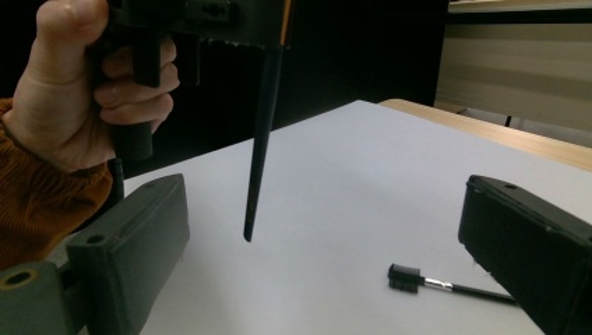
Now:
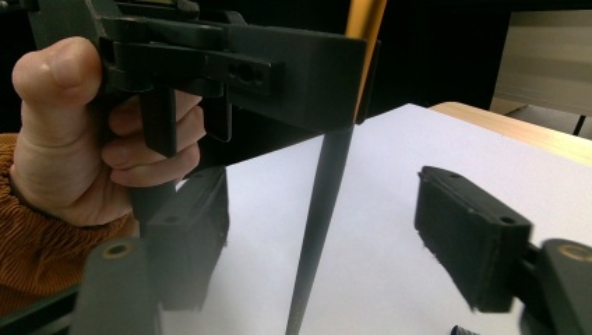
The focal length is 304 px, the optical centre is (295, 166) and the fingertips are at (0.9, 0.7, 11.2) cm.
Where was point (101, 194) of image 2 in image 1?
[87, 137]
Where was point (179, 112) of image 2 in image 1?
[161, 60]
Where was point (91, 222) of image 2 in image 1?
[77, 165]
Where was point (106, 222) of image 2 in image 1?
[91, 166]
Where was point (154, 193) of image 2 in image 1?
[132, 140]
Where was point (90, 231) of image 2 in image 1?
[73, 177]
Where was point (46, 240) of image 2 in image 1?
[35, 182]
